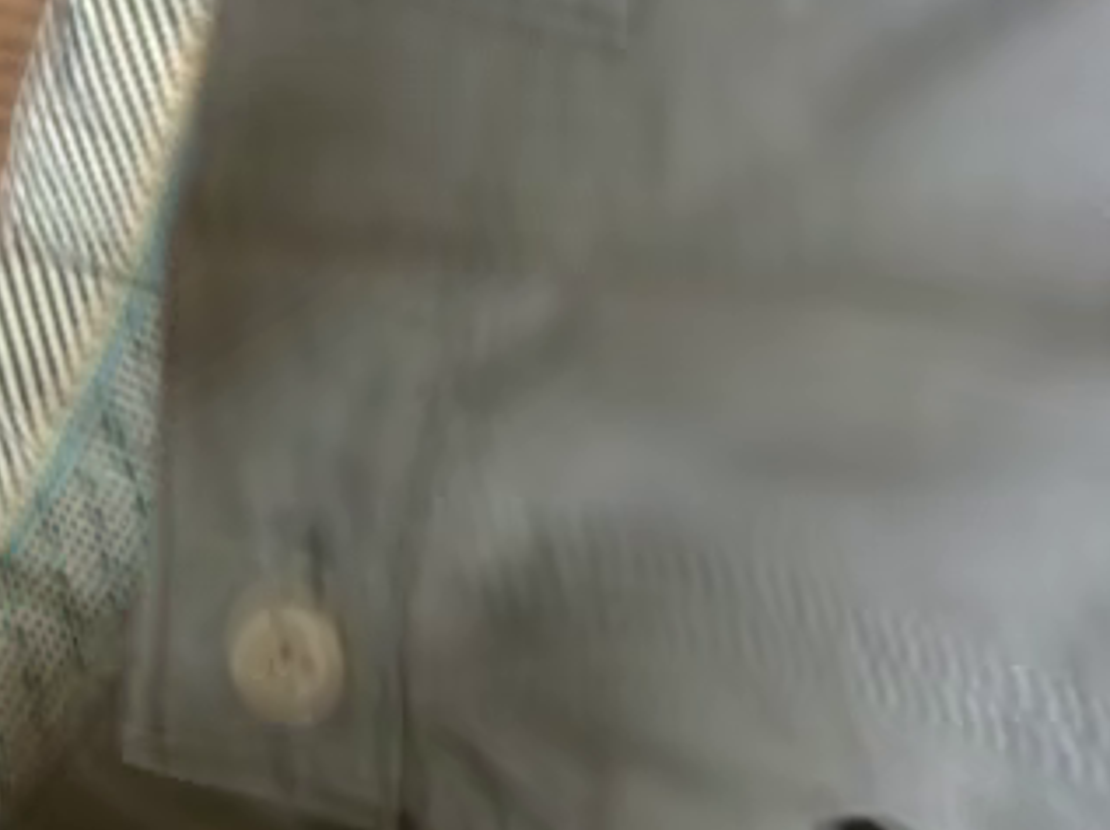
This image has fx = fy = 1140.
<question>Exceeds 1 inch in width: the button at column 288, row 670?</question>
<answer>No</answer>
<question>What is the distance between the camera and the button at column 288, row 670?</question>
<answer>157 millimeters, roughly.</answer>
